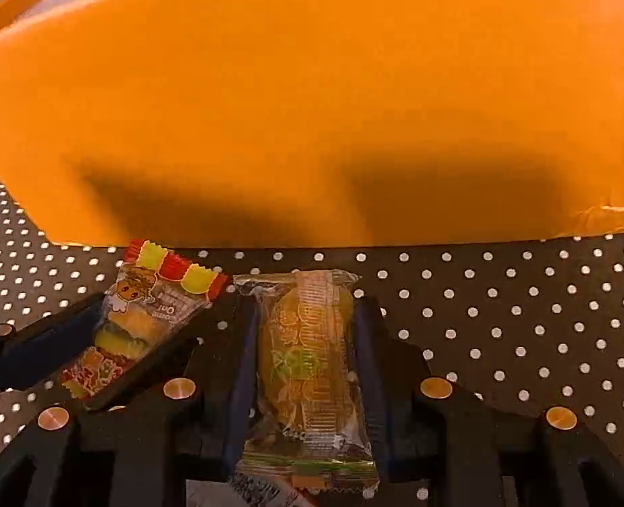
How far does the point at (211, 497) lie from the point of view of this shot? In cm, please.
11.0
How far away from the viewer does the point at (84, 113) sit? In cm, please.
10.9
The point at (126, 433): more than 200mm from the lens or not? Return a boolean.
False
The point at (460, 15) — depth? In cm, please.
7.6
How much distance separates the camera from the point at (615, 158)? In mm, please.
108
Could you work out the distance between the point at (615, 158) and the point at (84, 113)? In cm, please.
17.3
